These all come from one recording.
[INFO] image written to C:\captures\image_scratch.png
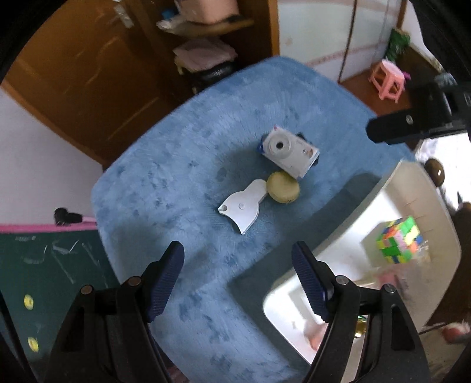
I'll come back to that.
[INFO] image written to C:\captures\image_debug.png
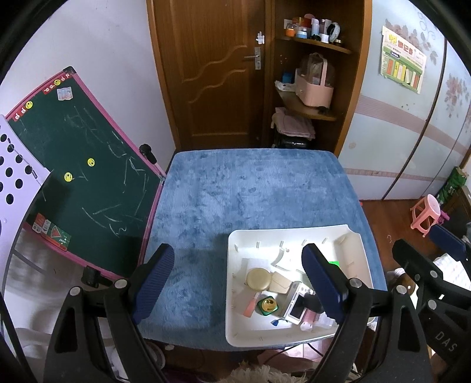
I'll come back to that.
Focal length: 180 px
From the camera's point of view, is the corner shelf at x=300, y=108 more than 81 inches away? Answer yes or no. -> no
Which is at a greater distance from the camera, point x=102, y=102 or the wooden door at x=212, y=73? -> the wooden door at x=212, y=73
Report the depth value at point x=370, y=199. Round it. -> 51 inches
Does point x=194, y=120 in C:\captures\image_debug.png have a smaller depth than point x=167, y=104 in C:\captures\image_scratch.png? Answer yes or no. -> no
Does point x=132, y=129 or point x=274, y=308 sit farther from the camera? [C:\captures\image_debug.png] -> point x=132, y=129
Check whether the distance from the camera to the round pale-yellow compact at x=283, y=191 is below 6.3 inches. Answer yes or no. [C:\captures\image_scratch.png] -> no
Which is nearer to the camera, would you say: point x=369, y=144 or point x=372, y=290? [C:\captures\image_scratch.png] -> point x=372, y=290
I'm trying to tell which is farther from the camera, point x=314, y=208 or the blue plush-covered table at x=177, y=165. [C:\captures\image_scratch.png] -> the blue plush-covered table at x=177, y=165
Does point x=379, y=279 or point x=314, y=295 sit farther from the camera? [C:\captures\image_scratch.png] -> point x=379, y=279
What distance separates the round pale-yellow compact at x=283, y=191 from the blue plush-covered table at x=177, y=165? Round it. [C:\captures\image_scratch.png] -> 8 inches
